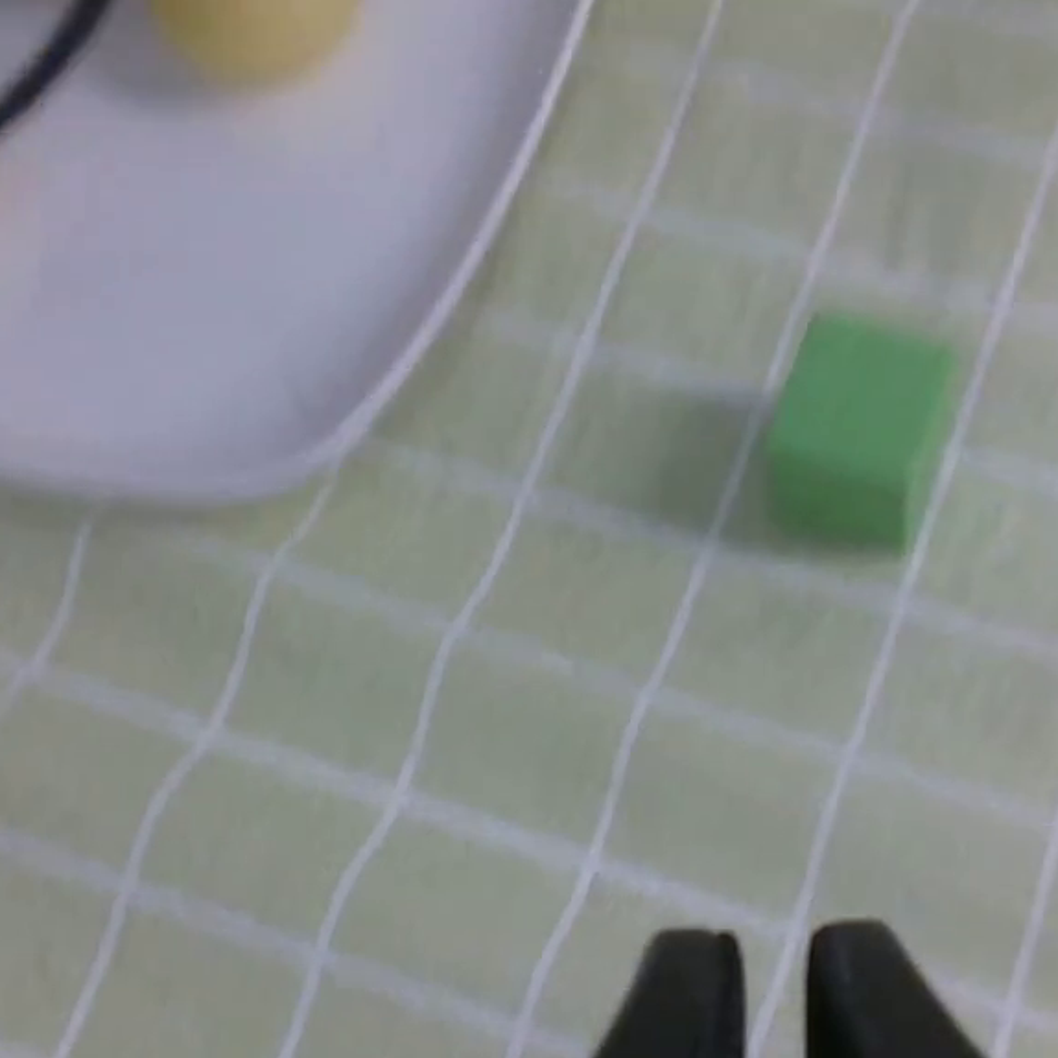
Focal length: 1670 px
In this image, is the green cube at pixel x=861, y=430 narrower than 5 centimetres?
Yep.

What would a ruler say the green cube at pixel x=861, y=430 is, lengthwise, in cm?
5.5

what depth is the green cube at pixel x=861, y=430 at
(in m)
0.368

